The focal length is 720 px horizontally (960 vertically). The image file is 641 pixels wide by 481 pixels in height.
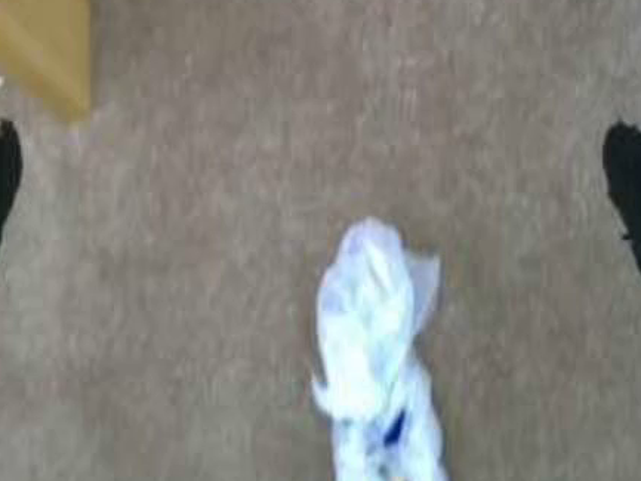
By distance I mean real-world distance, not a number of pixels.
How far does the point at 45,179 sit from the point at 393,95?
0.267 meters

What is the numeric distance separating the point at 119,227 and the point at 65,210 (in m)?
0.048

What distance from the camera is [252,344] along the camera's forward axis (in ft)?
1.544

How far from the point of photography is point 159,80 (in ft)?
1.726

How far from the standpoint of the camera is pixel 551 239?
43.4cm

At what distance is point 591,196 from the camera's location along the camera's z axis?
43.3cm

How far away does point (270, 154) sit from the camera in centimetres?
49.2

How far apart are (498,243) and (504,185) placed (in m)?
0.027

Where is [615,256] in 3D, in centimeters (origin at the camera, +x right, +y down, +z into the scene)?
(16.5, 0.6, 42.4)

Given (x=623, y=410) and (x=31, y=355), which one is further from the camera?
(x=31, y=355)

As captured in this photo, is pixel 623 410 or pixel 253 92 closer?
pixel 623 410

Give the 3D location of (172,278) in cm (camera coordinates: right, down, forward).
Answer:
(-10.3, 1.9, 49.4)

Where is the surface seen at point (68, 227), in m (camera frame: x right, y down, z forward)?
(-0.188, -0.007, 0.523)

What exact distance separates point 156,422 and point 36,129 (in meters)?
0.204

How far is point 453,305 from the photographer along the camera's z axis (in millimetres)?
443

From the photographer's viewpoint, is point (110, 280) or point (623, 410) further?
point (110, 280)

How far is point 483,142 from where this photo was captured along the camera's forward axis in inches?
17.91

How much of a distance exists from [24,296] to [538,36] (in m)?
0.383

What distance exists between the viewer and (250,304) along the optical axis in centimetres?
47.6

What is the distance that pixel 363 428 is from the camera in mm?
397

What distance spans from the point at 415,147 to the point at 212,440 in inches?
7.52
